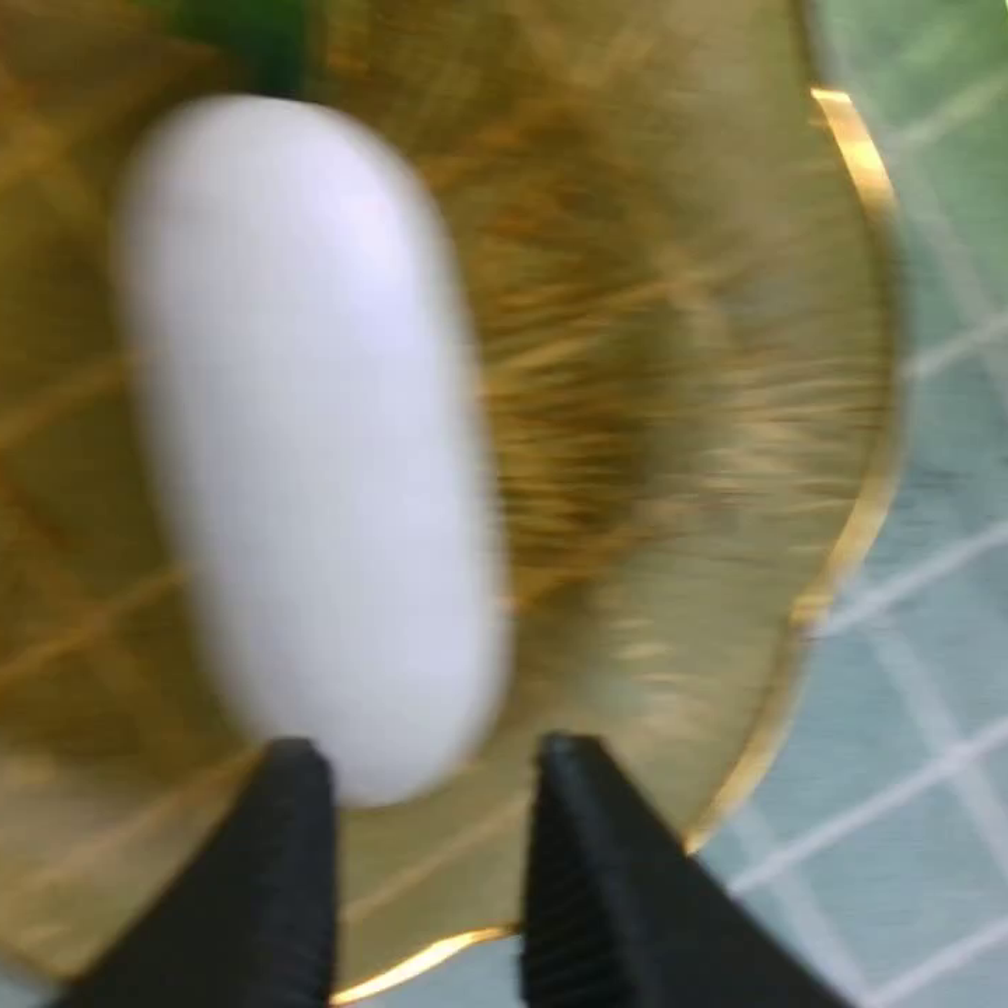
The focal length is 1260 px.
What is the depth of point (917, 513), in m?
0.265
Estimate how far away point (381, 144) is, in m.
0.242
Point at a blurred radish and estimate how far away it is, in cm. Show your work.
Location: (318, 434)
Endpoints: (248, 96), (394, 803)
Size in the image = sqrt((394 - 248)^2 + (803 - 96)^2) = 722 px
Physical size: about 12.5 cm
Depth = focal length * physical size / size in the image = 1260 * 12.5 / 722 = 21.8 cm
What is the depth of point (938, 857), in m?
0.279
